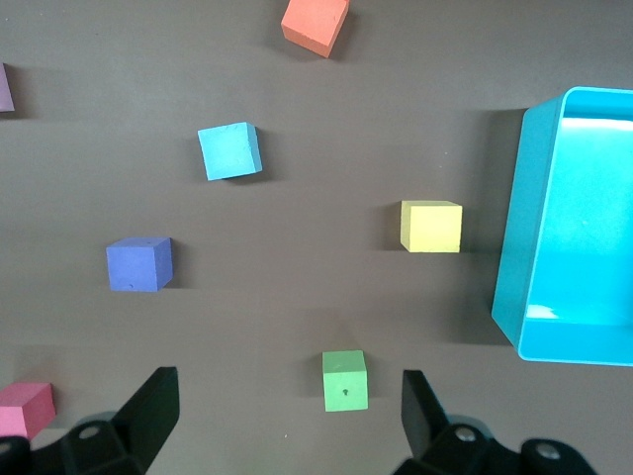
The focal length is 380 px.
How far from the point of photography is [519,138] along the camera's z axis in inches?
20.13

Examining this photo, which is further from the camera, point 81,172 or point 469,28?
point 81,172

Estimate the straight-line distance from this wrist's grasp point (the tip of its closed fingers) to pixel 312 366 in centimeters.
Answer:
44.2

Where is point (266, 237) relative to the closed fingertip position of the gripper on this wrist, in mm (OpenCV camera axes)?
(-63, -61, 378)

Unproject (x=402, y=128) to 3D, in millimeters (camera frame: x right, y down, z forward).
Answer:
(111, -148, 510)

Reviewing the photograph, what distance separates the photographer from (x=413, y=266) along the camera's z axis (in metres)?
0.550

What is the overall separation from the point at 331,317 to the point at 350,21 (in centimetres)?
40.1

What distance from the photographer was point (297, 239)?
0.542 m

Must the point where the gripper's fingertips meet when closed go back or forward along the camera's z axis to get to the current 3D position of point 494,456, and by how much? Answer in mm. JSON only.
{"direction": "back", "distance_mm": 64}

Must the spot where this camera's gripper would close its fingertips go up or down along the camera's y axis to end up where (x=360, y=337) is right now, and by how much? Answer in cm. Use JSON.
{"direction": "down", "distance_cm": 8.9}

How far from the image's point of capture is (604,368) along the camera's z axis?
1.916 ft

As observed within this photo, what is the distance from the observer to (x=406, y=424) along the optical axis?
14.0 centimetres

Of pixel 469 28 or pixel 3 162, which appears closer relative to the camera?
pixel 469 28

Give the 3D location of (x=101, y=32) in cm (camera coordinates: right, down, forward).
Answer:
(-27.9, -26.5, 48.5)

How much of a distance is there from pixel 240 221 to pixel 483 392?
1.493ft

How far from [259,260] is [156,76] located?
27.9 cm

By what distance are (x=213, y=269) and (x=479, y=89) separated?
438 millimetres

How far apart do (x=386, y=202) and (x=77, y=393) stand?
0.560m

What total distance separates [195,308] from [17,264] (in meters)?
0.265

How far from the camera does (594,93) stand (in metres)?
0.407

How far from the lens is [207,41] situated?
1.598 ft

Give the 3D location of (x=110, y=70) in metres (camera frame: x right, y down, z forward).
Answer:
(-0.273, -0.220, 0.495)

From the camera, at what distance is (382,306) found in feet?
1.848

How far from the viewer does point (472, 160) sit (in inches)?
20.40

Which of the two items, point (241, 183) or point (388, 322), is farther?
point (388, 322)
